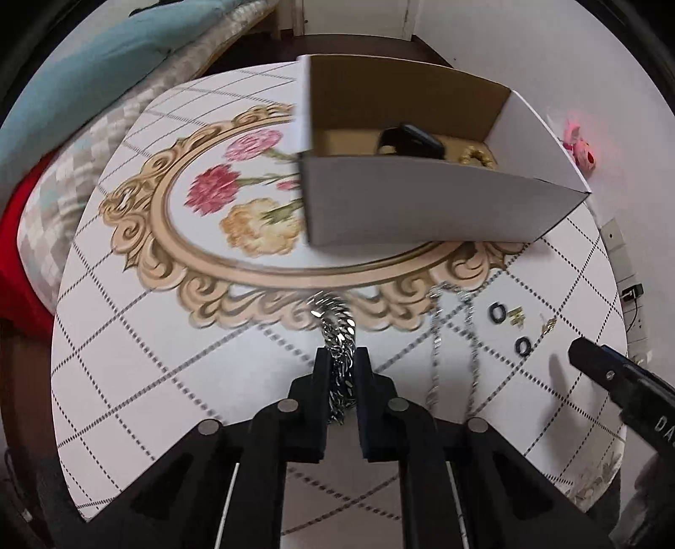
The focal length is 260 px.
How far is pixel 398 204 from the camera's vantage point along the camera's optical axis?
0.383 feet

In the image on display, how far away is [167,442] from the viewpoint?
10.6 cm

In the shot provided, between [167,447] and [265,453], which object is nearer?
[265,453]

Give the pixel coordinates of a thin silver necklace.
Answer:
(473, 339)

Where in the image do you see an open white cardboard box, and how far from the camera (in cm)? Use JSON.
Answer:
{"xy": [422, 203], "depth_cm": 11.6}

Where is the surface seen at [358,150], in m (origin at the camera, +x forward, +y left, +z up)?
(0.178, -0.014, 0.104)

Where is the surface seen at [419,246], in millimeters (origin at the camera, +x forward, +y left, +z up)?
(154, -49, 25)

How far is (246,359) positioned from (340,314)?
0.056 m

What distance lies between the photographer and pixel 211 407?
0.382 ft

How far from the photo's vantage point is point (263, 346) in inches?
5.11

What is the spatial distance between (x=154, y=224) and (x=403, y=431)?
7.82 inches

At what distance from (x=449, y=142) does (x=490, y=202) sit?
0.381ft

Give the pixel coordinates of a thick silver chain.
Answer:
(338, 330)

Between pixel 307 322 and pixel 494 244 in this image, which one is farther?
pixel 494 244

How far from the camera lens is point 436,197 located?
0.111m

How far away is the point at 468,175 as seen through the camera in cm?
9.5

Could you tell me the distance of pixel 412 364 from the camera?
13.0 centimetres

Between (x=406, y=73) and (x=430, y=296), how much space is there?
0.532ft

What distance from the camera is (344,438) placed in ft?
0.380

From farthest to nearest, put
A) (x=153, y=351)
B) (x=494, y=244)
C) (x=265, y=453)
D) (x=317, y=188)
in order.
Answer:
(x=494, y=244), (x=153, y=351), (x=317, y=188), (x=265, y=453)
